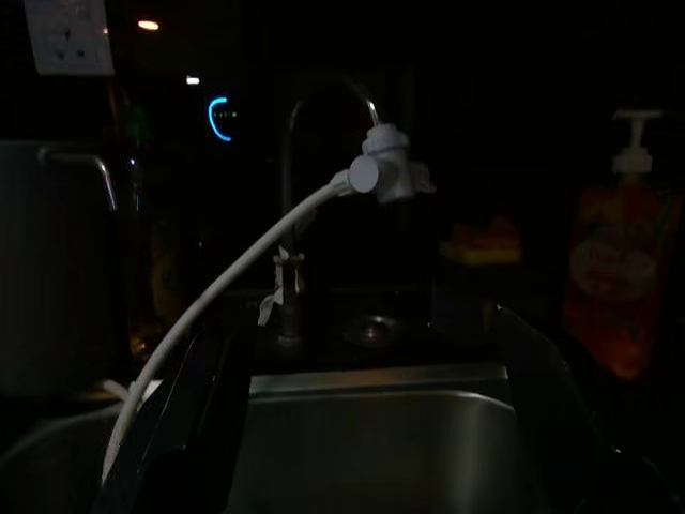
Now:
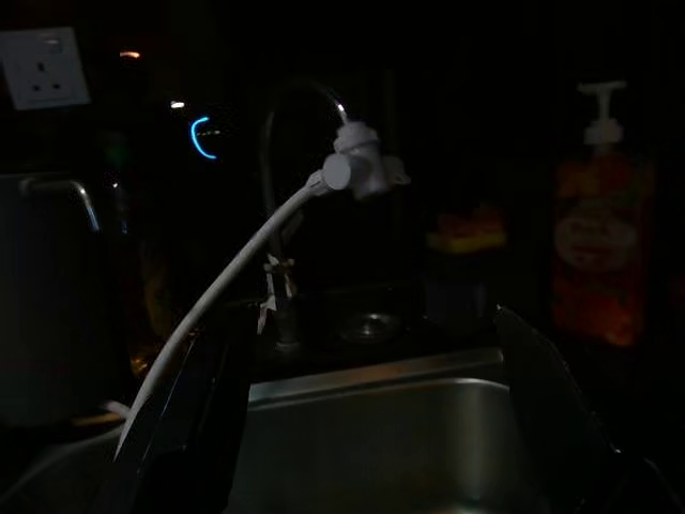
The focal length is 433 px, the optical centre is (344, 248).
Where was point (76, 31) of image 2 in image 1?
[105, 2]
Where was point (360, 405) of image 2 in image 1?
[357, 408]
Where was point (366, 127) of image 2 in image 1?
[397, 131]
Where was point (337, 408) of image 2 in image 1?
[334, 409]
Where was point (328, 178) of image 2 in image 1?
[353, 179]
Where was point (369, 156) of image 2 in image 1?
[397, 161]
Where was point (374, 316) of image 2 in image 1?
[378, 319]
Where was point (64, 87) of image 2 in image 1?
[89, 55]
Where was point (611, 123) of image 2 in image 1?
[642, 153]
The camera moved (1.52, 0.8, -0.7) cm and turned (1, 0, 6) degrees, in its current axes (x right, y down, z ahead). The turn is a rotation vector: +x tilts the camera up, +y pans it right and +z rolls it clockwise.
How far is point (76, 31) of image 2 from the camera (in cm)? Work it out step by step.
Match in image 1: (105, 2)
Lens distortion: small
Without the rotation = (105, 2) rotated by (-1, 0, -6) degrees = (83, 38)
Shift in x = 83 − 76 = 7 px, too small to triangulate
Estimated depth ≈ 47.6 cm
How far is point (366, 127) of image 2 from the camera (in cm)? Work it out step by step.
Match in image 1: (397, 131)
Lens distortion: small
Without the rotation = (397, 131) rotated by (-1, 0, -6) degrees = (385, 134)
Shift in x = 385 − 366 = 19 px
Pixels from centre = 385 − 344 = 41 px
Depth = (focal length × move right − pixels from centre × move ahead) / shift = (433 × 1.52 − 41 × (-0.7)) / 19 = (658.16 − (-28.7)) / 19 = 686.86 / 19 = 36.2 cm
